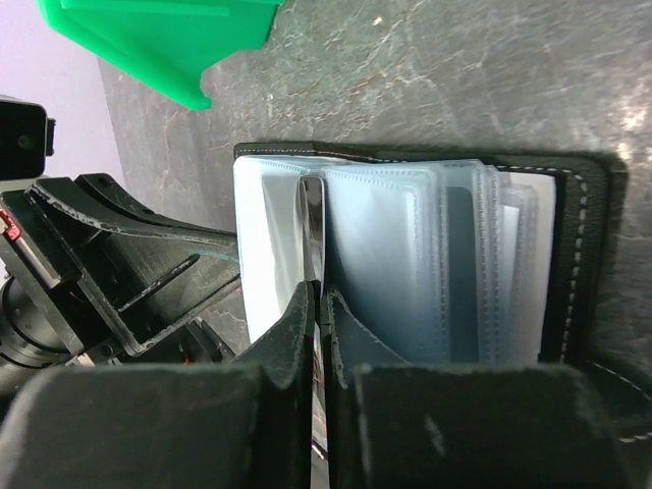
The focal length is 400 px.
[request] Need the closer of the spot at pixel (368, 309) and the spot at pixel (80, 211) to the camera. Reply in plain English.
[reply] That would be the spot at pixel (368, 309).
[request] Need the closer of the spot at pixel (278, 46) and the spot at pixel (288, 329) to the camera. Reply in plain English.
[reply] That would be the spot at pixel (288, 329).
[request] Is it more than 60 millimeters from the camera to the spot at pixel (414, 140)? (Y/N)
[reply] Y
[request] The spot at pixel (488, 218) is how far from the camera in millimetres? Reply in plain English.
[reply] Approximately 96 millimeters.
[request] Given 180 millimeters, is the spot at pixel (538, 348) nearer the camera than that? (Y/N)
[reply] Y
